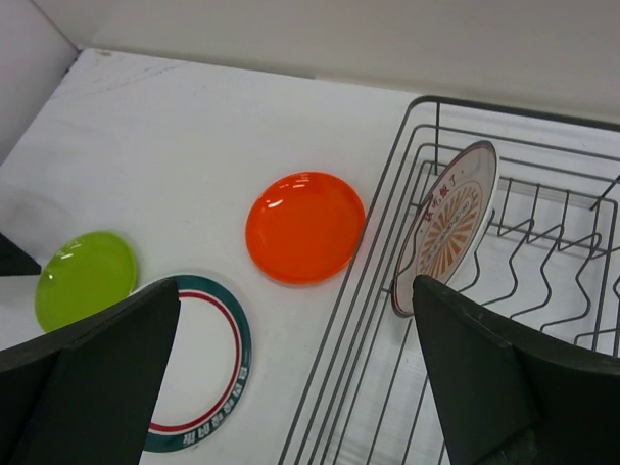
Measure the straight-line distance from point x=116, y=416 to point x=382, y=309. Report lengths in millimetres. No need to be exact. About 376 millimetres.
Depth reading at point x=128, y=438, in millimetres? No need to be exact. About 106 millimetres.
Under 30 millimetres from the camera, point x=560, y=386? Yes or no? No.
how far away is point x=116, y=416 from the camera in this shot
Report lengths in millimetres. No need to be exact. About 101 millimetres.
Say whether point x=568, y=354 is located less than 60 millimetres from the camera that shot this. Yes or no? No.
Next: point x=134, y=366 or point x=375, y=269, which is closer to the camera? Point x=134, y=366.
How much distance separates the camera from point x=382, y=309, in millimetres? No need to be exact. About 451 millimetres.
